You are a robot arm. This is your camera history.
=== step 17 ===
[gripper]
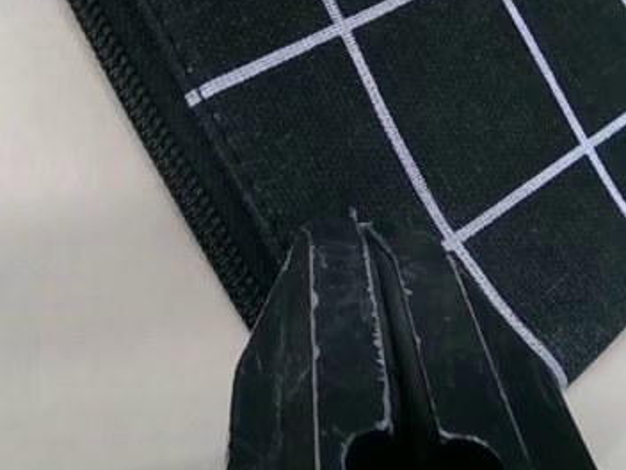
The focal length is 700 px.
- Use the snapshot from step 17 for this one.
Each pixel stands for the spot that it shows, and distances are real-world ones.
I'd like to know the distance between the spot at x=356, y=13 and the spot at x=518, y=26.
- They're about 4 cm apart.
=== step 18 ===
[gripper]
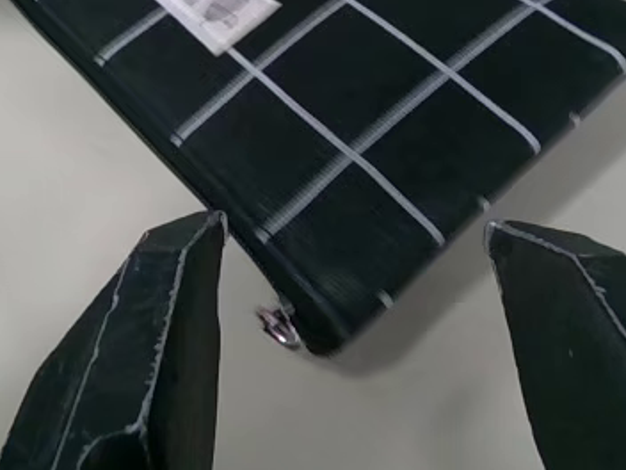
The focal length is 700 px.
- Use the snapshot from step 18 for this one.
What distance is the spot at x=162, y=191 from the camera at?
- It's roughly 20 cm from the lens.
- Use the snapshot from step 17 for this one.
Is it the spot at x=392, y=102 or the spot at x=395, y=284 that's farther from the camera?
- the spot at x=392, y=102
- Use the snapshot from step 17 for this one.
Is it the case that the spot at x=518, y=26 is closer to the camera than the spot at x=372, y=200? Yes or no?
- no
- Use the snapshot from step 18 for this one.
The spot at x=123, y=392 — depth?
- It's 6 cm away.
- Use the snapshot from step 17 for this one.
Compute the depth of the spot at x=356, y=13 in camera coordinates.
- Roughly 12 cm from the viewpoint.
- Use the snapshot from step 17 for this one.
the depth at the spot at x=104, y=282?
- The camera is 10 cm from the spot at x=104, y=282.
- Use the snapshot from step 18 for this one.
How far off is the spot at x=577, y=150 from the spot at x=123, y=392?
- Just about 17 cm.
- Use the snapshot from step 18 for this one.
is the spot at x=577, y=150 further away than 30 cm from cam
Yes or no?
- no
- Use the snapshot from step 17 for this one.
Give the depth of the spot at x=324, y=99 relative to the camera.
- 11 cm from the camera.
